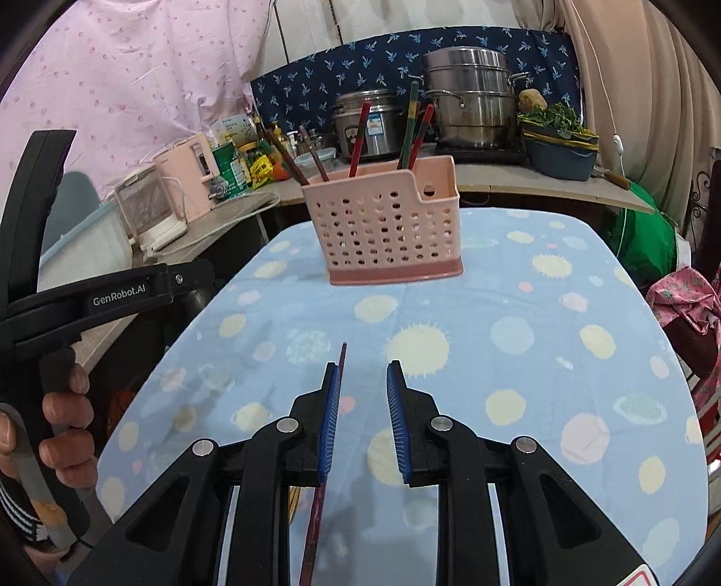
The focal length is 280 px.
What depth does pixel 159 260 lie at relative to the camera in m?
0.484

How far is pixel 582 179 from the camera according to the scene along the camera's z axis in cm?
52.0

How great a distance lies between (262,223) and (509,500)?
81.0 centimetres

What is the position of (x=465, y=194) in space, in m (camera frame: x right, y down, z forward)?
(0.232, -0.245, 0.568)

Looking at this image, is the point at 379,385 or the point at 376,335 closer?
the point at 379,385

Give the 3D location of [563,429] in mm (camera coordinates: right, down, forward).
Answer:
(159, 100, 161)

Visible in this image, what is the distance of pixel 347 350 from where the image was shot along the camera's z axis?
11.24 inches

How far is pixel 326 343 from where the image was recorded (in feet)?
0.986

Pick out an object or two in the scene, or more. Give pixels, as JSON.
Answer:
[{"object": "dark red chopstick", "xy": [342, 361]}]

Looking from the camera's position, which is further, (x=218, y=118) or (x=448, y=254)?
(x=218, y=118)

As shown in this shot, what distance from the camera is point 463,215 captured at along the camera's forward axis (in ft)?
1.597

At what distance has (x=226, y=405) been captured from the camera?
0.837 ft

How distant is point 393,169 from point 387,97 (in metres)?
0.651

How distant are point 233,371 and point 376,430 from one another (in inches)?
7.17

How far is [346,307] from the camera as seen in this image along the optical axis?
0.342m

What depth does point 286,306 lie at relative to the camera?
1.220 feet

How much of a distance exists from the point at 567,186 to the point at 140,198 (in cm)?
117.6

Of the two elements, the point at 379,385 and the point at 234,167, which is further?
the point at 234,167
